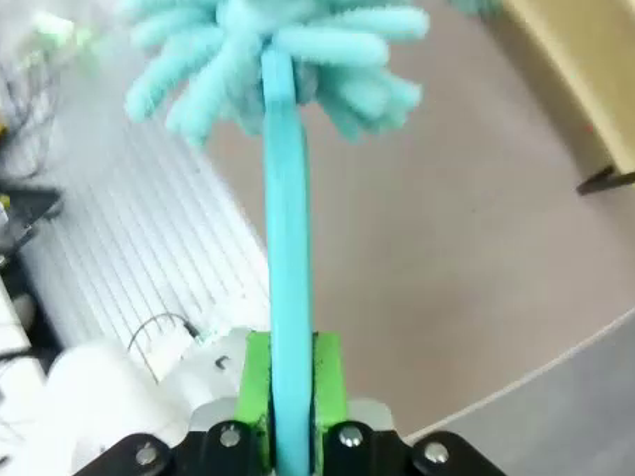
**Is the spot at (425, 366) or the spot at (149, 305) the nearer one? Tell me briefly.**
It looks like the spot at (425, 366) is nearer.

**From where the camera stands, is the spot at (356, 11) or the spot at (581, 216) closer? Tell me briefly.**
Should be the spot at (356, 11).

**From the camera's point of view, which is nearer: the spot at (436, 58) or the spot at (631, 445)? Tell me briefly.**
Looks like the spot at (436, 58).

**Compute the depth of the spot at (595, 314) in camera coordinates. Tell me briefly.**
23.1 inches from the camera.

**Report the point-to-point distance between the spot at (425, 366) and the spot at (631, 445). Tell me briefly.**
Straight line: 48.4 inches.

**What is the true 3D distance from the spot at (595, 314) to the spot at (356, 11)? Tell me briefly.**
23.7 inches or so.

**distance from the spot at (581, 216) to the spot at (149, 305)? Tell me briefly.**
I get 28.1 inches.

